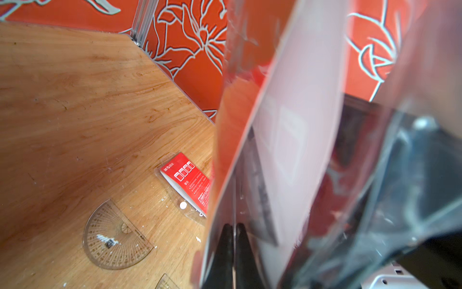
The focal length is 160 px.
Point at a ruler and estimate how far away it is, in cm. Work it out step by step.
Pixel: (116, 246)
Opposite edges: (89, 218), (132, 264)
Size in pixels = √((132 − 89)² + (264 − 218)²) = 63 px
True size ≈ 8.6 cm
Depth = focal length × true size / size in pixels = 160 × 8.6 / 63 = 21.8 cm
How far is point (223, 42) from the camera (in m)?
0.51
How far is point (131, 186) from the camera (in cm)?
28.0
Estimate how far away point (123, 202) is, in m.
0.26
